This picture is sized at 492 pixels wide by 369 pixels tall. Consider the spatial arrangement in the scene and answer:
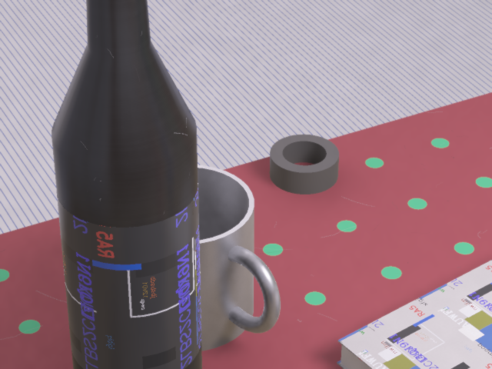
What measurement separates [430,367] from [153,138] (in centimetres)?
23.9

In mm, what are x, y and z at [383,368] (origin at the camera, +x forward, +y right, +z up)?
(831, 82, -109)

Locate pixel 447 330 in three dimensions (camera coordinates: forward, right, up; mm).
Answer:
(860, 123, -89)

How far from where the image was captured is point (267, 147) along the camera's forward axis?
2.608m

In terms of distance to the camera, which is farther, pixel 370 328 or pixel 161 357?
pixel 370 328

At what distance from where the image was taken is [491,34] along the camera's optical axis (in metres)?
2.964

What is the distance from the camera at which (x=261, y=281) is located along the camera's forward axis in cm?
82.6

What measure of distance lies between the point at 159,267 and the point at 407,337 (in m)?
0.186

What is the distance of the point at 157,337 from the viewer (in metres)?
0.773

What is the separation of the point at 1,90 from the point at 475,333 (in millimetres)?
2035

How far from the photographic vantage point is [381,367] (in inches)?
32.77

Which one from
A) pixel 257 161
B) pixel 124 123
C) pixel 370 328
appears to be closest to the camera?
pixel 124 123

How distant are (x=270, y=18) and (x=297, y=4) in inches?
3.48

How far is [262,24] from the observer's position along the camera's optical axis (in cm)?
299.6

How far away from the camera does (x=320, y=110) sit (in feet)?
8.910

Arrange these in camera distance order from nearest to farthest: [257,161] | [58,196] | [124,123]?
[124,123] → [58,196] → [257,161]

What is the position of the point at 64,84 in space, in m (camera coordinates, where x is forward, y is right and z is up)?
(2.793, -0.361, 0.198)

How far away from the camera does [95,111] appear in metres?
0.702

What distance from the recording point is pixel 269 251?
954mm

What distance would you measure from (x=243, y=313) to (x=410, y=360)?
0.349 ft

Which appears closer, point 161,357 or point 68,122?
point 68,122

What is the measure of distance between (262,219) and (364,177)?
0.298 feet
